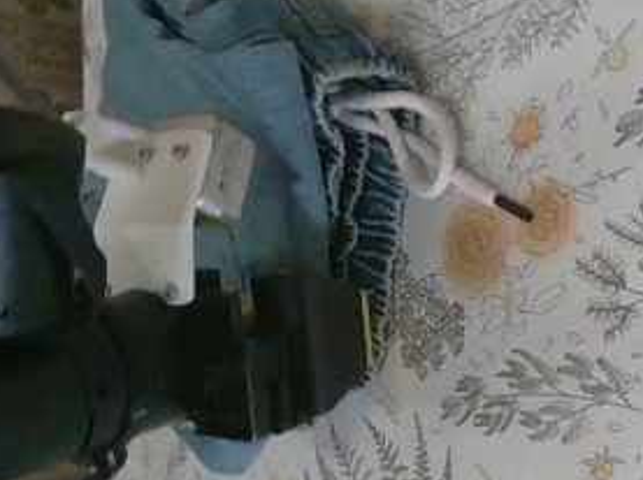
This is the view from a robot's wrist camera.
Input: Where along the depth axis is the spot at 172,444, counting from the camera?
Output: around 63.7 cm
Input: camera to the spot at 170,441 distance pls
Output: around 64.1 cm
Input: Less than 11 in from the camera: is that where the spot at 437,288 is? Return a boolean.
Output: false
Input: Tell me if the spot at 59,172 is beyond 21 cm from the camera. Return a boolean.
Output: true
